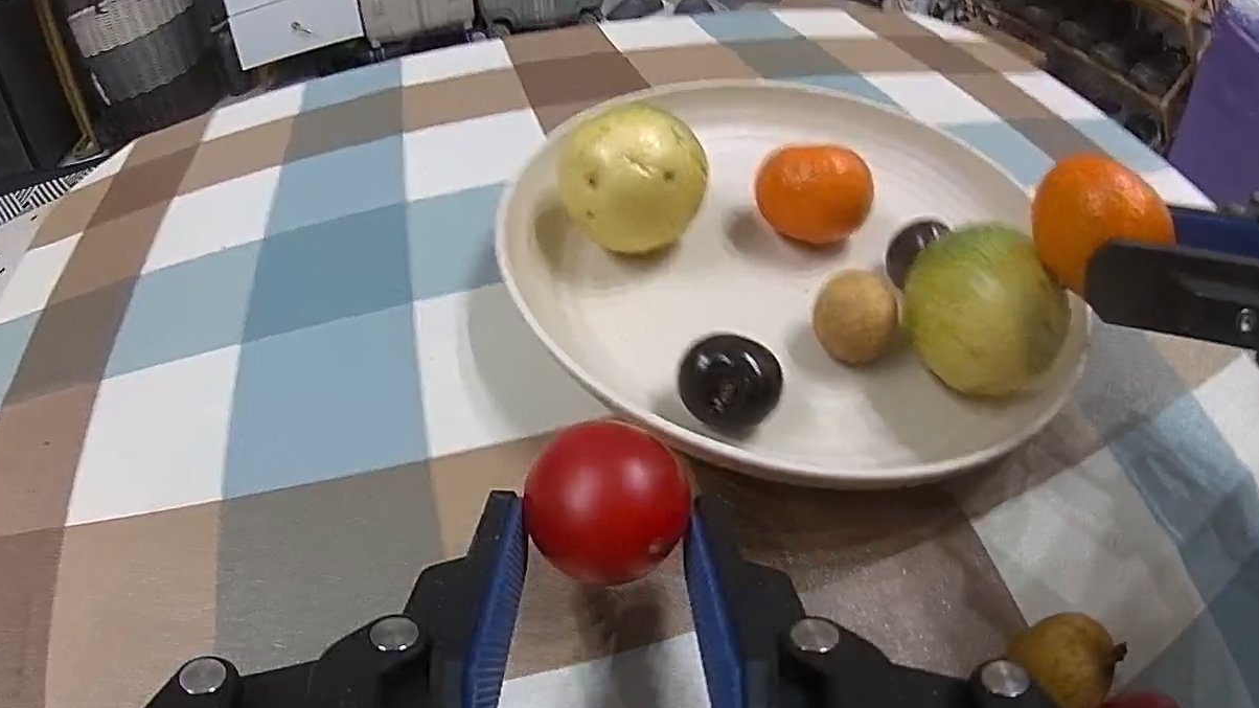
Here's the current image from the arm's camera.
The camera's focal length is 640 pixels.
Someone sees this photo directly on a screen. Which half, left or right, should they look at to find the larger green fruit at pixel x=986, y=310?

right

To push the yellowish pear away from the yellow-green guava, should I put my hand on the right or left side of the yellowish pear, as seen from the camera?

left

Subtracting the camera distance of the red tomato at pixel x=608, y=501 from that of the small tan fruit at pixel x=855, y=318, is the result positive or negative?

positive

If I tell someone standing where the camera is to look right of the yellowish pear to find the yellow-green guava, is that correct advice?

no

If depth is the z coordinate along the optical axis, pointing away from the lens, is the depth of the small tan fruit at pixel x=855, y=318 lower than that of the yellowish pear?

no

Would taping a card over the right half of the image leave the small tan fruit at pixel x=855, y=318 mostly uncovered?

no

